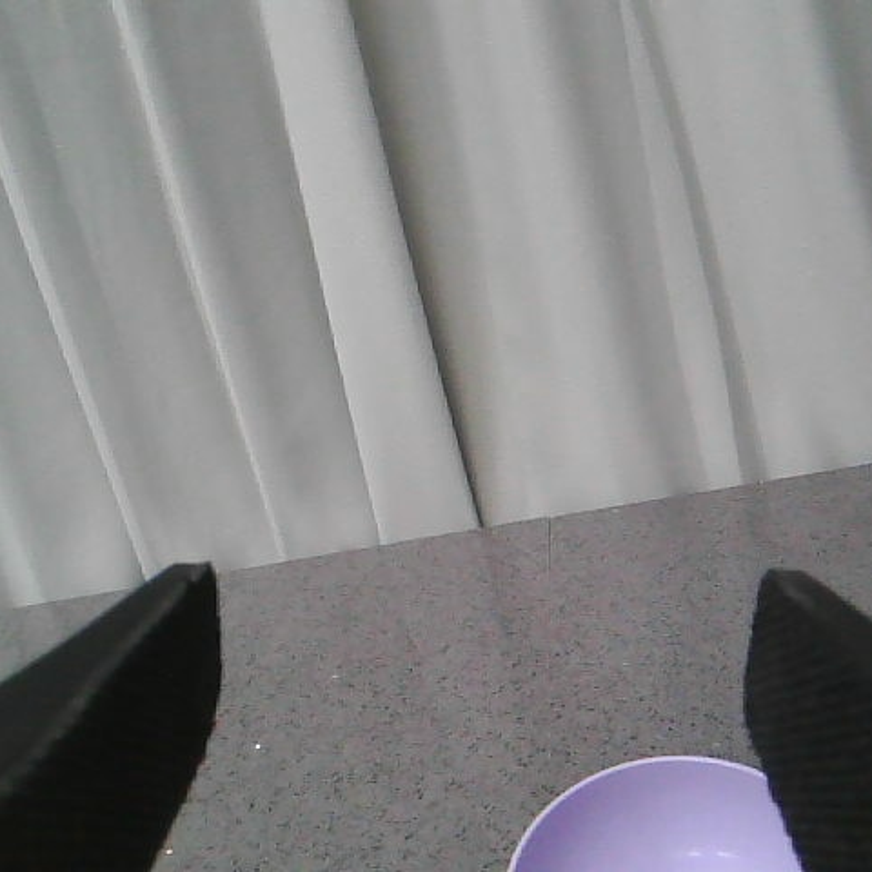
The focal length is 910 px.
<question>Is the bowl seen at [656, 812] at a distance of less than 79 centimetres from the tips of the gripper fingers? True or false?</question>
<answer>true</answer>
